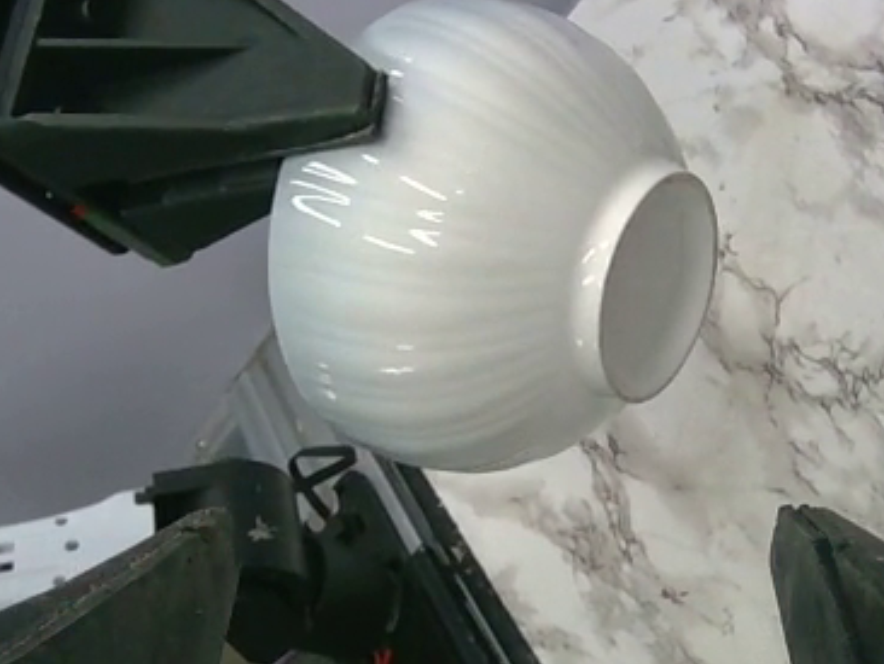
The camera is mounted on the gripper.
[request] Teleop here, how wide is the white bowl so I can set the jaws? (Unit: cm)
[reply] ~9.3 cm
